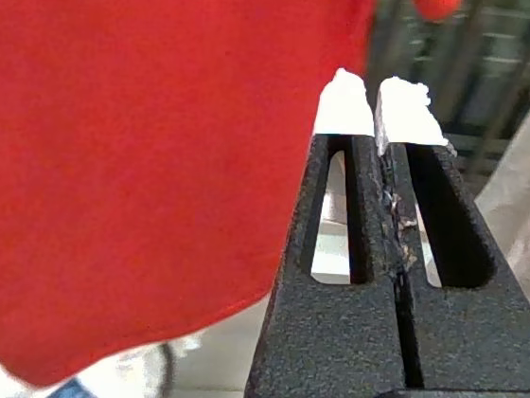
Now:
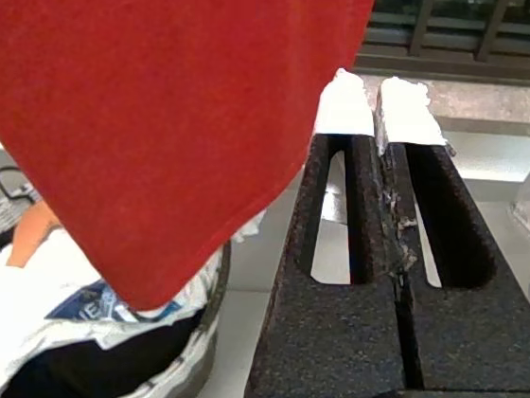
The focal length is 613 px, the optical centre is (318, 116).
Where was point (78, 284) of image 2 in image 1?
out of view
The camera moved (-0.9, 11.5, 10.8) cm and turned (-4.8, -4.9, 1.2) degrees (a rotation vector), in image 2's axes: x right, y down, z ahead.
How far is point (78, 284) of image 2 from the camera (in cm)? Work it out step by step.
Match in image 1: out of view, so can't triangulate
Depth by eye ≈ 72.2 cm
